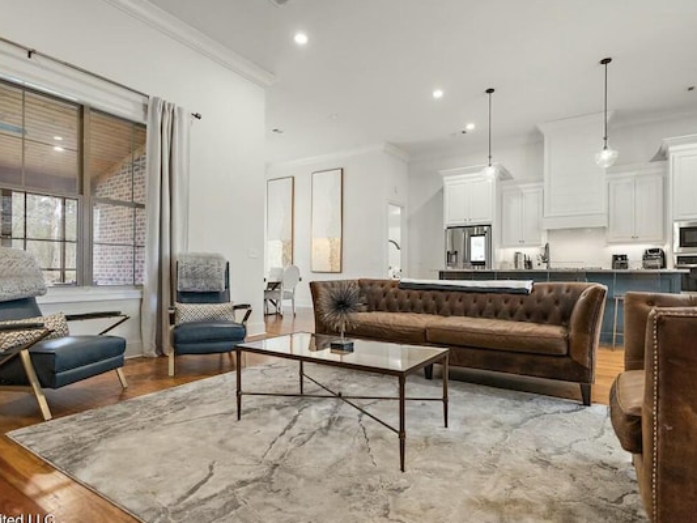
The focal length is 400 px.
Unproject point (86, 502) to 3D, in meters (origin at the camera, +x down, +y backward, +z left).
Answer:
(0.94, -1.57, 1.01)

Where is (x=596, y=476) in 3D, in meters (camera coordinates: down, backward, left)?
(0.95, -1.72, -1.10)

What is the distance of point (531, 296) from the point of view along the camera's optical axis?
3.39 meters

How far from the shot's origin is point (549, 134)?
6.77 m

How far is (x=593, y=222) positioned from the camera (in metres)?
6.39

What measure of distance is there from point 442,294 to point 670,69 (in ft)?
14.3

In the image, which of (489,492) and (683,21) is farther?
(683,21)

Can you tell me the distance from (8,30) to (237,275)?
3002 millimetres

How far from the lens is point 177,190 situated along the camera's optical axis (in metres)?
4.27

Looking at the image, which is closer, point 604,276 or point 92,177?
point 92,177

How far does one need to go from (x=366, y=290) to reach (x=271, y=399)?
1806mm

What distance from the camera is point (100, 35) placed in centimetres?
380

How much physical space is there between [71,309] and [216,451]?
101 inches

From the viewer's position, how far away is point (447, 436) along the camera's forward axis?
2.14 m

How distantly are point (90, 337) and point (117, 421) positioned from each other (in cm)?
71

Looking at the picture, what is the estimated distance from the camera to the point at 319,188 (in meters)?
8.93

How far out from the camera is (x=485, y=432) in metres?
2.19

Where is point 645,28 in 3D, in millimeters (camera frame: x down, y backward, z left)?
(-2452, -4150, -3123)

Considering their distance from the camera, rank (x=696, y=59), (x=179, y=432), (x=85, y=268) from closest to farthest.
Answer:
(x=179, y=432) < (x=85, y=268) < (x=696, y=59)

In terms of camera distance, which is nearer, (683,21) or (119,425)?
(119,425)

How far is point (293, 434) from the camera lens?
2165 millimetres

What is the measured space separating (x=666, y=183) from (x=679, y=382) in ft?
21.6

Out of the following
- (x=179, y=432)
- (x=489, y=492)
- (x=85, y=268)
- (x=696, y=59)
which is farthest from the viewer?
(x=696, y=59)
